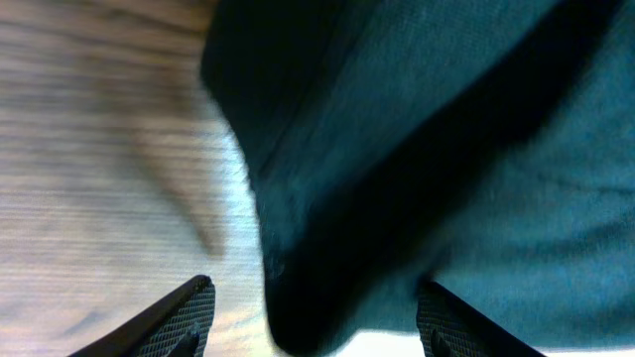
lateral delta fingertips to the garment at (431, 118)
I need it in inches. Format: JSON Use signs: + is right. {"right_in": 1.1}
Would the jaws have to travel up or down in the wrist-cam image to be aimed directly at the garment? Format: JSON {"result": "up"}
